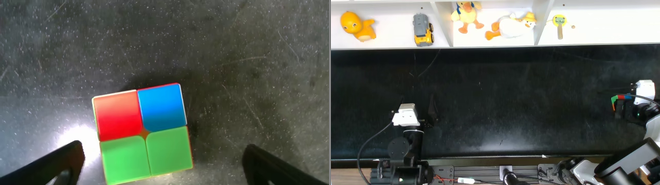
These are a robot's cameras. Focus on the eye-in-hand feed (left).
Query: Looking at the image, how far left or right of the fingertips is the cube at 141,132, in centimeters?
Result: 1.3 cm to the left
